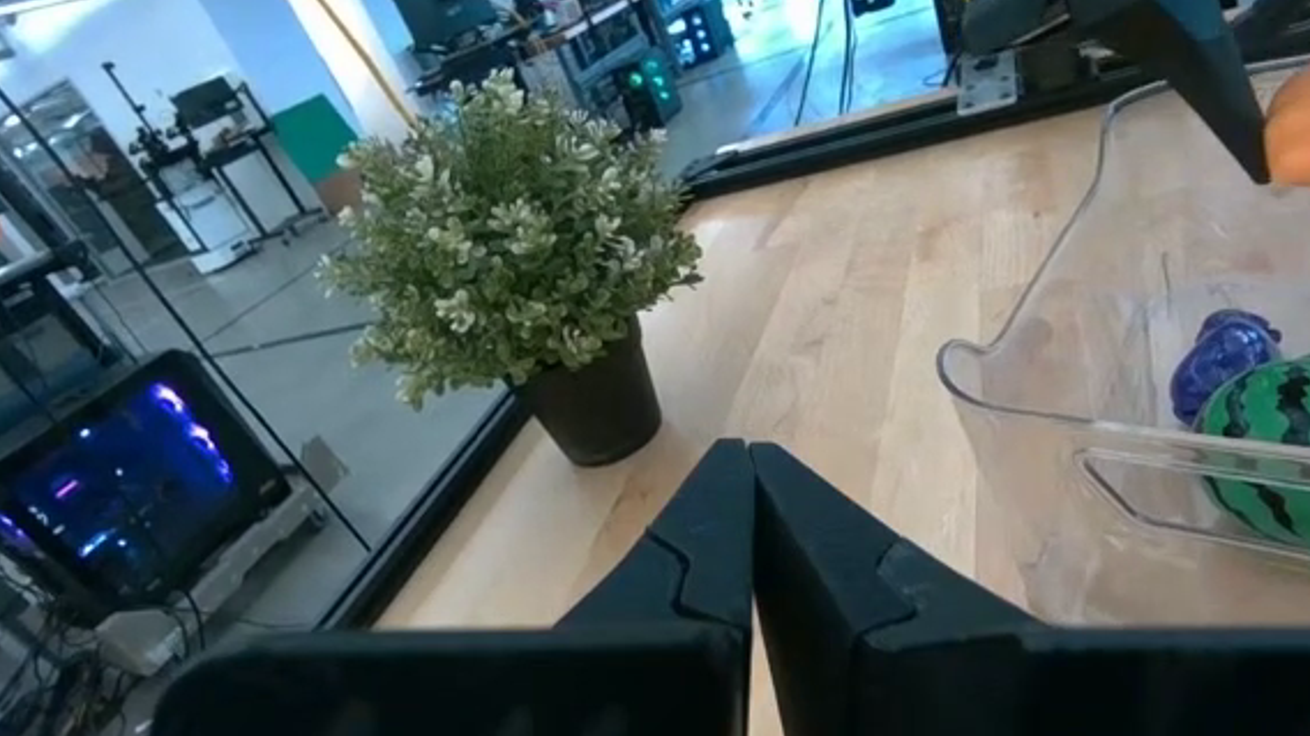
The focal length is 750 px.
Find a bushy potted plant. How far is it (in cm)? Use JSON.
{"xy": [508, 252], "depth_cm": 33.8}
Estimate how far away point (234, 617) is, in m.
2.055
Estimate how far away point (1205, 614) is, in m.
0.246
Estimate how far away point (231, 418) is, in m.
2.296
